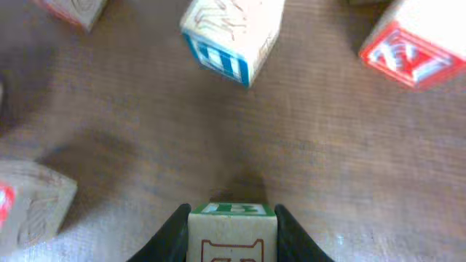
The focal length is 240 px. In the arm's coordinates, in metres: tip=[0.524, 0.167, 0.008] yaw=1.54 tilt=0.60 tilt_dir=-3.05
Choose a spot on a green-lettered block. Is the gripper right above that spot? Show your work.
Green-lettered block: at (233, 240)
Where the gripper would land: (230, 216)
Gap right in the picture: about 0.003 m
Gap up in the picture: about -0.004 m
Picture right, in the arm's axes = (cos(yaw), sin(yaw)) = (cos(1.54), sin(1.54)) = (0.031, 1.000)
Picture up, in the arm's axes = (-sin(yaw), cos(yaw)) = (-1.000, 0.031)
Move = gap right * picture right + gap up * picture up = 0.003 * (0.031, 1.000) + (-0.004) * (-1.000, 0.031) = (0.004, 0.003) m
Goal = tip + move = (0.524, 0.167) + (0.004, 0.003) = (0.528, 0.170) m
Distance to move = sqrt(0.004^2 + 0.003^2) = 0.005 m
Lined up (within 0.02 m)? 0.005 < 0.02, so yes
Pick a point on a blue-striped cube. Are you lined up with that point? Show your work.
Blue-striped cube: at (233, 36)
Where the gripper would land: (230, 216)
Gap right in the picture: about 0.003 m
Gap up in the picture: about 0.066 m
Picture right, in the arm's axes = (cos(yaw), sin(yaw)) = (cos(1.54), sin(1.54)) = (0.031, 1.000)
Picture up, in the arm's axes = (-sin(yaw), cos(yaw)) = (-1.000, 0.031)
Move = gap right * picture right + gap up * picture up = 0.003 * (0.031, 1.000) + 0.066 * (-1.000, 0.031) = (-0.066, 0.005) m
Goal = tip + move = (0.524, 0.167) + (-0.066, 0.005) = (0.458, 0.172) m
Distance to move = sqrt((-0.066)^2 + 0.005^2) = 0.066 m
Lined up (within 0.02 m)? 0.066 >= 0.02, so no
